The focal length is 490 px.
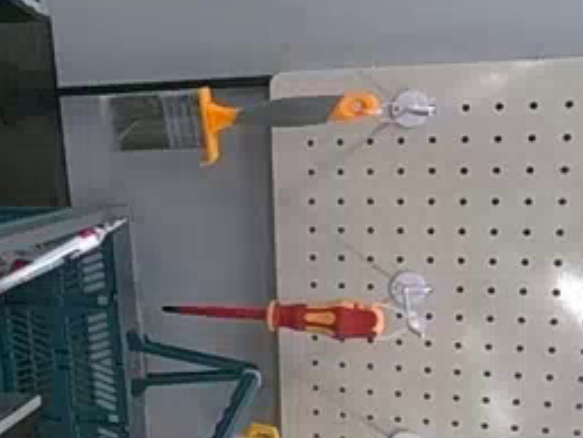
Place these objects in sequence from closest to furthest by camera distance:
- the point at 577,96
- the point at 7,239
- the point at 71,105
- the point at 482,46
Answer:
the point at 7,239, the point at 577,96, the point at 482,46, the point at 71,105

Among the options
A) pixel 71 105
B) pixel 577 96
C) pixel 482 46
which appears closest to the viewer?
pixel 577 96

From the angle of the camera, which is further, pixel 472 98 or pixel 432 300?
pixel 432 300

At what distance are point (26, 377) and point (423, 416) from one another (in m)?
0.401

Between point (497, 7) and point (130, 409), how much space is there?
19.99 inches

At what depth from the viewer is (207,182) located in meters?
0.544

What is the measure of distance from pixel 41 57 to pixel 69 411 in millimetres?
377

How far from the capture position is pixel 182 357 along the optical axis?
1.444ft

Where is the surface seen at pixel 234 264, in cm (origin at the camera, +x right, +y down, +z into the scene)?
(-6.5, 5.2, 55.9)

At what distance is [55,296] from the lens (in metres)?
0.452

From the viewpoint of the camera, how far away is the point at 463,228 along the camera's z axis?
1.548 feet

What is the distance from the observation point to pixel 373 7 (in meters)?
0.476

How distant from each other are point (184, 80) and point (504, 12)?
1.041ft

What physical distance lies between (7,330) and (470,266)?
45.2 cm

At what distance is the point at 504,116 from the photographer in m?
0.446

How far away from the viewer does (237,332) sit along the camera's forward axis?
57.6 cm

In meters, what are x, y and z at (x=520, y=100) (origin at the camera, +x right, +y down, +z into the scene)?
(0.204, -0.106, 0.441)

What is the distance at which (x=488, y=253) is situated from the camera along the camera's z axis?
18.54 inches

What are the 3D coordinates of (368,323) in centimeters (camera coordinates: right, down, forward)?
(6.4, 8.7, 41.2)

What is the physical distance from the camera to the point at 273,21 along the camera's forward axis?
1.632 ft

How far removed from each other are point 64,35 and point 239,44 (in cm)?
20.5

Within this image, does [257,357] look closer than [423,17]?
No

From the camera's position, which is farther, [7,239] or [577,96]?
[577,96]
